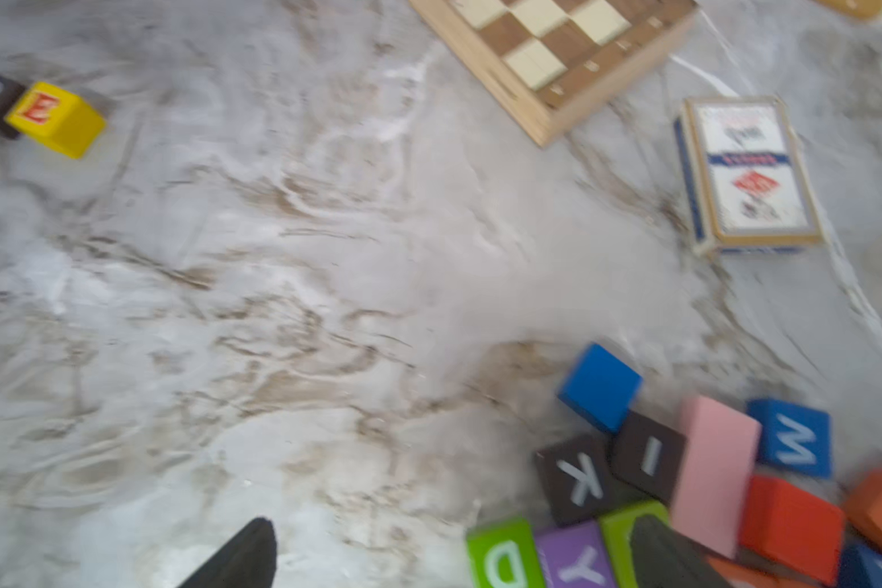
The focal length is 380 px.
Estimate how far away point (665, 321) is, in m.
0.211
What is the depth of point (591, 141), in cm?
24.1
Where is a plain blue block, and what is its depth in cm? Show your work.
Position in the image: (597, 391)
Endpoints: (583, 417), (621, 361)
Apparent span = sqrt((621 - 583)**2 + (417 - 361)**2) = 68 px
Real span ~ 3.2 cm
Depth = focal length * real span / apparent span = 380 * 3.2 / 68 = 17.9 cm
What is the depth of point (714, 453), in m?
0.179
